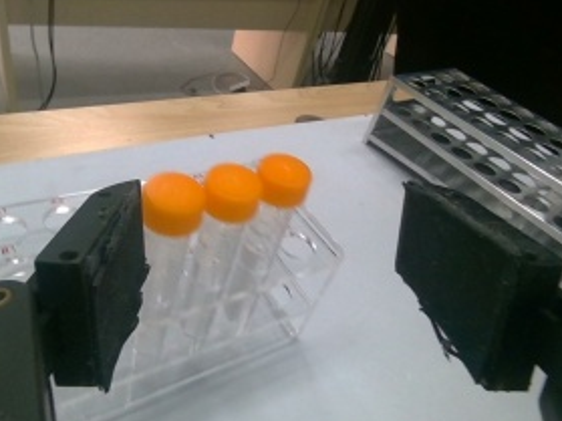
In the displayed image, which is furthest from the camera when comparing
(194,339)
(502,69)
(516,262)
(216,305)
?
(502,69)

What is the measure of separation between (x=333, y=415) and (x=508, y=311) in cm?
17.8

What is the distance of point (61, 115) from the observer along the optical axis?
0.388 m

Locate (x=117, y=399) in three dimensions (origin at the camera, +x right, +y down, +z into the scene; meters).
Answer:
(-0.078, 0.090, 0.200)

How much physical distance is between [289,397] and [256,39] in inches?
82.41

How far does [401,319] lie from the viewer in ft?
0.959

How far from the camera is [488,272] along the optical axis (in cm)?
7.8

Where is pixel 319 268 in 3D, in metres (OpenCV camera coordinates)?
(0.017, 0.027, 0.205)

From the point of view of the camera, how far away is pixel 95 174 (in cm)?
31.3

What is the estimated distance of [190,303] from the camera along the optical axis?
0.176m

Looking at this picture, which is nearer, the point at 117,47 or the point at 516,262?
the point at 516,262

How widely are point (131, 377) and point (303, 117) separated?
1.211ft

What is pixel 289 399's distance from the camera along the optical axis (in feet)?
0.748

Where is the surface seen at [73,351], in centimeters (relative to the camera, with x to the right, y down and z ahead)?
(-3.5, 2.4, 6.9)

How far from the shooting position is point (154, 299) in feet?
0.539

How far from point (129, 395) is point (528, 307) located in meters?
0.186

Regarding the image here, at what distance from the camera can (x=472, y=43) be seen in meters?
1.233

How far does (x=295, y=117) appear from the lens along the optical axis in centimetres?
50.3

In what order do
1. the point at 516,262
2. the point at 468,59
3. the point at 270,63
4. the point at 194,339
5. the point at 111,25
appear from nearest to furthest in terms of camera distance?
the point at 516,262 < the point at 194,339 < the point at 468,59 < the point at 111,25 < the point at 270,63

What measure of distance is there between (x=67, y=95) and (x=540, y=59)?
4.998 feet

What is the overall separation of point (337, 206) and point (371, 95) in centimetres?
29.2

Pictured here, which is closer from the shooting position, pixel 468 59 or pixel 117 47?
pixel 468 59

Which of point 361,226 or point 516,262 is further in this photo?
point 361,226
